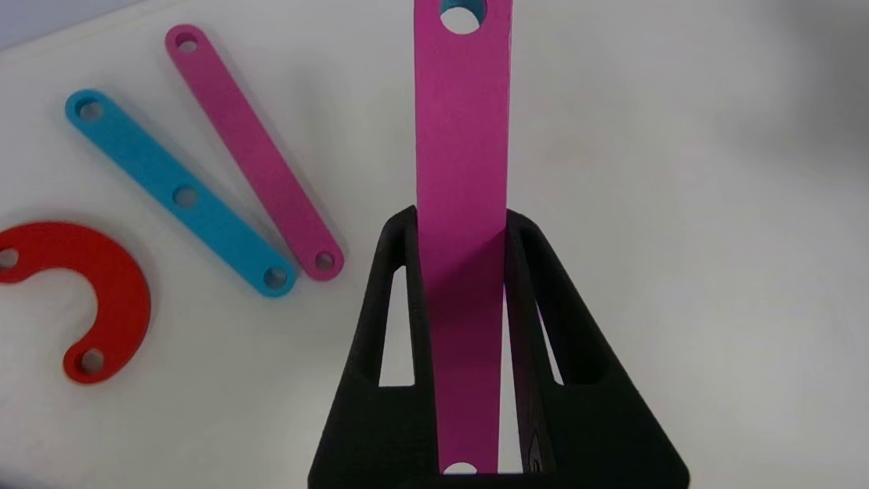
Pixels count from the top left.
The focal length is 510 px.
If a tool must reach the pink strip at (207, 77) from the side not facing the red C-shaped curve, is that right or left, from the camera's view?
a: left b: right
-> b
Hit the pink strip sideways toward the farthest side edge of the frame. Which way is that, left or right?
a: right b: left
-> a
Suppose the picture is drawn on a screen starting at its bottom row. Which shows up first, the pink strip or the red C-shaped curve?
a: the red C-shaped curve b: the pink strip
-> a
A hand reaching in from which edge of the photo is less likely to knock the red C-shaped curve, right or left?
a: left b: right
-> b
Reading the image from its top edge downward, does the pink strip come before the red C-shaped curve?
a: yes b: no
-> a
